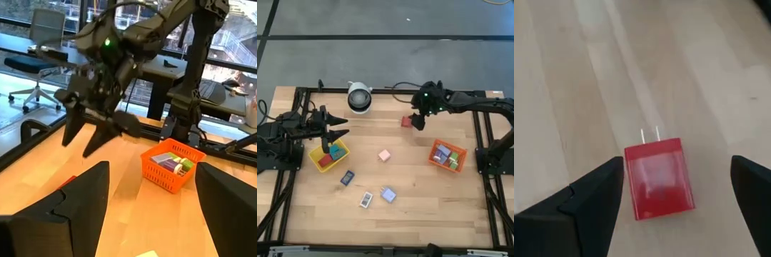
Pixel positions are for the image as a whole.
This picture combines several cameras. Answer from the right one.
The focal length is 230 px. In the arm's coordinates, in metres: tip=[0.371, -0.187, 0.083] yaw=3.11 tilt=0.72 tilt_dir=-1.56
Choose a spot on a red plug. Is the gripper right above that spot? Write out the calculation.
Red plug: at (658, 177)
Spot straight below the gripper: (675, 184)
Gap right in the picture ≈ -0.012 m
Gap up in the picture ≈ 0.005 m
Picture right, in the arm's axes = (cos(yaw), sin(yaw)) = (cos(3.11), sin(3.11)) = (-1.000, 0.032)
Picture up, in the arm's axes = (-sin(yaw), cos(yaw)) = (-0.032, -1.000)
Move = gap right × picture right + gap up × picture up = -0.012 × (-1.000, 0.032) + 0.005 × (-0.032, -1.000) = (0.012, -0.005) m
Target = tip + move = (0.371, -0.187) + (0.012, -0.005) = (0.383, -0.192) m
Length of the move = √(0.012² + (-0.005)²) = 0.013 m
Lined up (within 0.02 m)? 0.013 < 0.02, so yes
